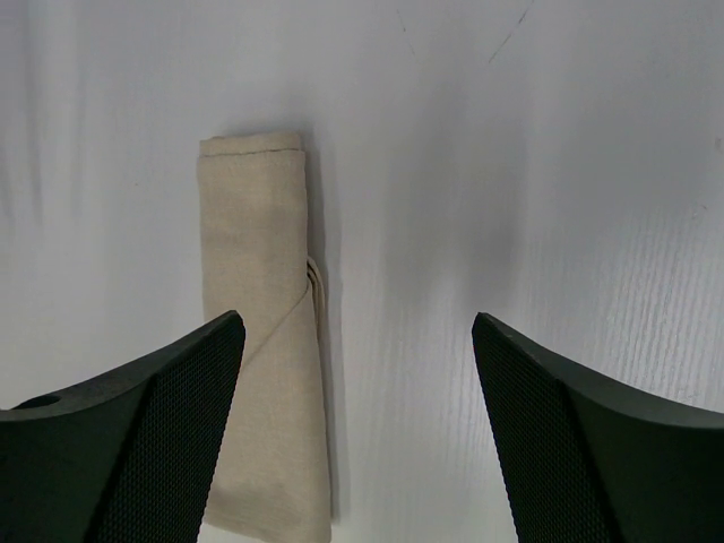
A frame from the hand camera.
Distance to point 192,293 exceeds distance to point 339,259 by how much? ~46 millimetres.
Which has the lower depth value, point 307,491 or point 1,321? Point 307,491.
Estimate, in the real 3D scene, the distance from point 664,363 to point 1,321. ~525 millimetres.
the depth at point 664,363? ~216 millimetres.
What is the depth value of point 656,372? ~218 millimetres.
